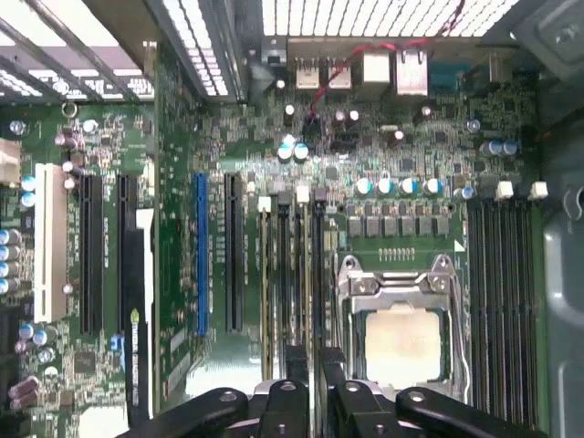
Input: Along the viewing direction, how far away is the socket at pixel (401,343)?
Output: ~20.5 centimeters
Input: Find out if the spot at (366,54) is farther than 10 centimeters from the camera
Write 1 for yes and 0 for no.
Output: 1
Input: Camera-to-spot at (100,89) range?
Output: ~19.6 centimeters
Input: What is the depth value of the spot at (521,119)?
Output: ~22.1 centimeters
Input: depth check: the spot at (520,389) vs the spot at (567,46), which is farther
Output: the spot at (520,389)
Input: Compute the norm of the vector from the socket at pixel (401,343) to the spot at (390,346).
Output: ~0.7 centimeters
